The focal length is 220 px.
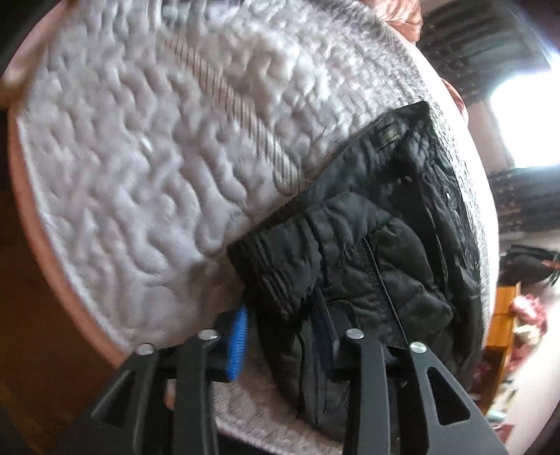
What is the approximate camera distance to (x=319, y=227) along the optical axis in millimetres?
110

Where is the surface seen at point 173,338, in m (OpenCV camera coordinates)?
(-0.063, 0.059, 0.106)

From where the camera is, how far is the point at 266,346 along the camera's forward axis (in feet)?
0.349

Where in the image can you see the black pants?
(350, 252)

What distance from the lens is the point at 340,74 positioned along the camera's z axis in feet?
0.597

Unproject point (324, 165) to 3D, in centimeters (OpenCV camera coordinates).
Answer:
(3.4, -5.5, 15.6)

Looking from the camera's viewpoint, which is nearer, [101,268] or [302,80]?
[101,268]

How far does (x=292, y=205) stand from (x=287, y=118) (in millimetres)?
71

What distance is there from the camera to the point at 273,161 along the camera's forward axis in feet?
0.464

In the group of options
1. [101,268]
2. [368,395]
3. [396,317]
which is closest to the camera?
[368,395]

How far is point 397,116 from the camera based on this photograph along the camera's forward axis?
0.642ft

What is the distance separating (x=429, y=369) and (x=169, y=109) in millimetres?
200

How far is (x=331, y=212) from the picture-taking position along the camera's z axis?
11.5 centimetres

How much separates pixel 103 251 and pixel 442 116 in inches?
29.04

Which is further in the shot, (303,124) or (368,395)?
(303,124)

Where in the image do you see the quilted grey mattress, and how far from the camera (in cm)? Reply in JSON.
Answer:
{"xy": [140, 158], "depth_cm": 10.6}

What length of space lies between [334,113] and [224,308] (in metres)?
0.176

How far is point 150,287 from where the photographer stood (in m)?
0.102

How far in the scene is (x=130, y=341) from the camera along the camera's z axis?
95mm
